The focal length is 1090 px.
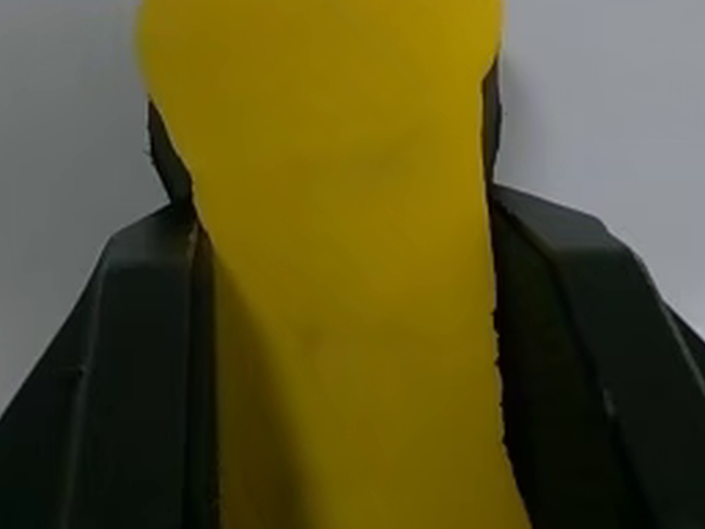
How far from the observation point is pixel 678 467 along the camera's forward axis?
6.8 centimetres

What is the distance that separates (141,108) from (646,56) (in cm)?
5.3

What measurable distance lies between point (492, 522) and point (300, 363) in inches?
0.72

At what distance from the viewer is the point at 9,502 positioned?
6.5 cm

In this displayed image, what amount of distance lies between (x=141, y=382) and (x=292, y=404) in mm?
16

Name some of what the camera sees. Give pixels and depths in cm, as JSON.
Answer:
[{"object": "yellow eraser", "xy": [352, 387], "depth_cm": 8.4}]

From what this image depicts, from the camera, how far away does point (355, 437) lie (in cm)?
8.4

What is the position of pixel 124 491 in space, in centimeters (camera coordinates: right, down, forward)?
(-1.3, 1.3, 6.4)

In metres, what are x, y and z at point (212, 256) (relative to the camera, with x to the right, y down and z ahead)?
(-0.011, -0.001, 0.087)

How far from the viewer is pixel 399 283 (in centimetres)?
8.6

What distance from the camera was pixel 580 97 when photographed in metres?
0.112

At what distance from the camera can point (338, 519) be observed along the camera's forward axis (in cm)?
8.4

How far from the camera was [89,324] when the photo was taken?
78mm

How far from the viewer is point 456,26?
93 millimetres
